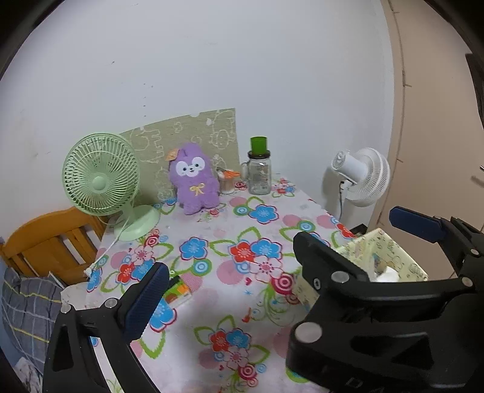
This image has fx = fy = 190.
If the image were flipped horizontally, which would be further left, the plush toy or the white fan near [365, 171]?
1) the plush toy 2) the white fan
-> 2) the white fan
Is it wrong to say the white fan near [365, 171] isn't to the left of the plush toy?
1) yes 2) no
-> 2) no
Subtracting the camera distance of the green desk fan near [101, 168] from that of the plush toy, is the result negative or positive?
1) negative 2) positive
-> 2) positive
Would turning the camera left swing it toward or away from the green desk fan near [101, 168]?
1) toward 2) away from
-> 1) toward
When painting this scene from back to front, would the white fan near [365, 171] be painted before the green desk fan near [101, 168]?
1) no 2) yes
-> 2) yes
